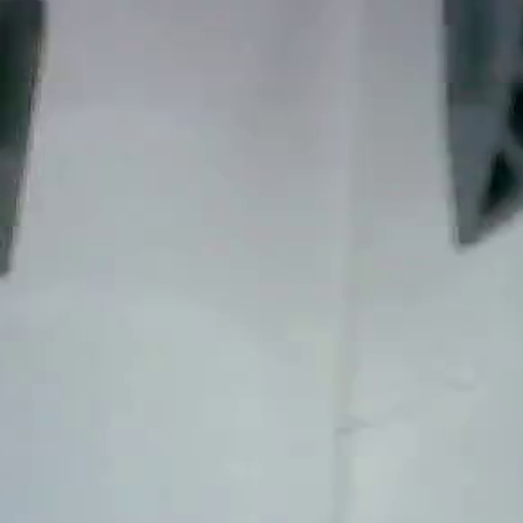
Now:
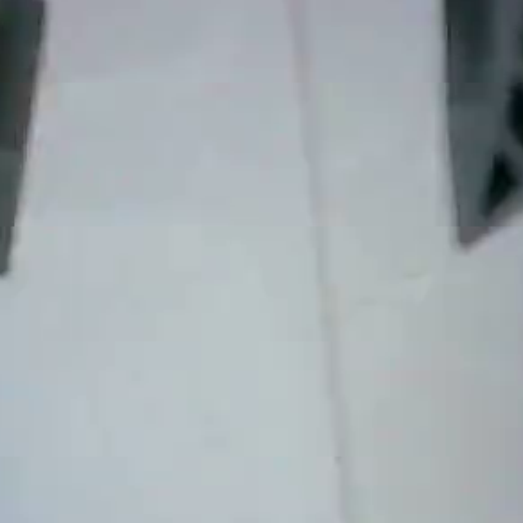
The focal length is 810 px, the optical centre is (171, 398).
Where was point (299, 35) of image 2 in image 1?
[371, 46]
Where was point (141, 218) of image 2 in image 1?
[174, 180]
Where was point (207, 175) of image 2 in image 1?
[254, 151]
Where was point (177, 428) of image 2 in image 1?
[171, 391]
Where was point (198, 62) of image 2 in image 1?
[263, 54]
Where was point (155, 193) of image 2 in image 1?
[195, 159]
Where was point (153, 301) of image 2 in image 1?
[171, 258]
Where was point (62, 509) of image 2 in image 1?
[11, 461]
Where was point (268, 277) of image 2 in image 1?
[306, 253]
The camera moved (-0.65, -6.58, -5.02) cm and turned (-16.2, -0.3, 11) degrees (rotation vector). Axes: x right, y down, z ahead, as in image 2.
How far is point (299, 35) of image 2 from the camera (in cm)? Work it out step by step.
Match in image 1: (371, 46)
Lens distortion: small
Corrected for the turn = (371, 46) rotated by (16.2, 0.3, -11) degrees = (306, -316)
Disparity in y = -316 - 35 = -351 px
Pixels from centre = -316 - 398 = -714 px
Depth = (focal length * move down - pixels from centre * move ahead) / disparity = (810 * (-6.58) - (-714) * (-5.02)) / (-351) = (-5329.8 - 3584.28) / (-351) = -8914.08 / (-351) = 25.4 cm
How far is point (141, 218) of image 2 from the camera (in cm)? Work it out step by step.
Match in image 1: (174, 180)
Lens distortion: small
Corrected for the turn = (174, 180) rotated by (16.2, 0.3, -11) degrees = (108, -89)
Disparity in y = -89 - 218 = -307 px
Pixels from centre = -89 - 398 = -487 px
Depth = (focal length * move down - pixels from centre * move ahead) / disparity = (810 * (-6.58) - (-487) * (-5.02)) / (-307) = (-5329.8 - 2444.74) / (-307) = -7774.54 / (-307) = 25.3 cm
